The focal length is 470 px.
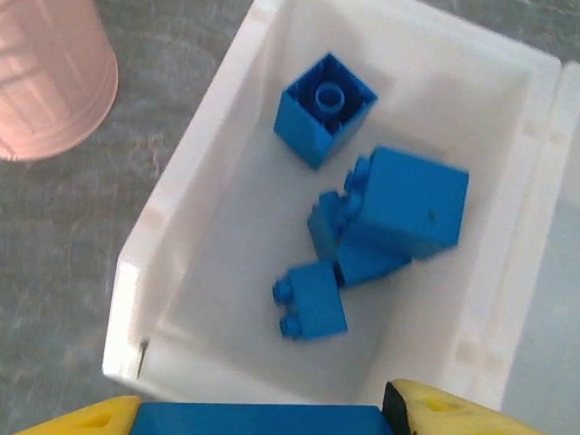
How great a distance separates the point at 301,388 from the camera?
0.215 meters

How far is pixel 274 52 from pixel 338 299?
0.361 feet

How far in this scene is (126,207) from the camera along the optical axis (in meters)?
0.231

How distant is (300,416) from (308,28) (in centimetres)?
17.6

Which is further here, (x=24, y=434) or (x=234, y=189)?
(x=234, y=189)

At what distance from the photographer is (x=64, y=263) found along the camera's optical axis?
219 mm

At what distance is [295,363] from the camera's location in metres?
0.218

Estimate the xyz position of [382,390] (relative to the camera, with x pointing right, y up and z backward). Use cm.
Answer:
(3.9, -7.4, -19.7)

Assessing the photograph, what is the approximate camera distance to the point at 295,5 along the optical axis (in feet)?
0.653

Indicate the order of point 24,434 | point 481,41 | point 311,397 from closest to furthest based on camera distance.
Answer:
point 24,434 < point 481,41 < point 311,397

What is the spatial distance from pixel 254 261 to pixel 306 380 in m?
0.062

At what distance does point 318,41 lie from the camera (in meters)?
0.215

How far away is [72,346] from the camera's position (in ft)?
0.683

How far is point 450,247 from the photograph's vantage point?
179 millimetres

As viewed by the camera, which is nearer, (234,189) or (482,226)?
(482,226)

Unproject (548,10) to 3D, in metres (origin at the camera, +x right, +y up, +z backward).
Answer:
(0.159, 0.128, -0.302)

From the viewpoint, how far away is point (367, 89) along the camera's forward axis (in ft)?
0.704

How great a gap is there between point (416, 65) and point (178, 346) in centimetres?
15.5

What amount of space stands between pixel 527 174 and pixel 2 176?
237 mm

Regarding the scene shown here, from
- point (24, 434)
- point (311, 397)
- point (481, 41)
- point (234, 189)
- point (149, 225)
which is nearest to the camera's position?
point (24, 434)

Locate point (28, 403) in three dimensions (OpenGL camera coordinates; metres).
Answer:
(-0.118, -0.084, -0.199)

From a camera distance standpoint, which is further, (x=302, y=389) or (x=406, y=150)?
(x=406, y=150)

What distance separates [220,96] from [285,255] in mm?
92
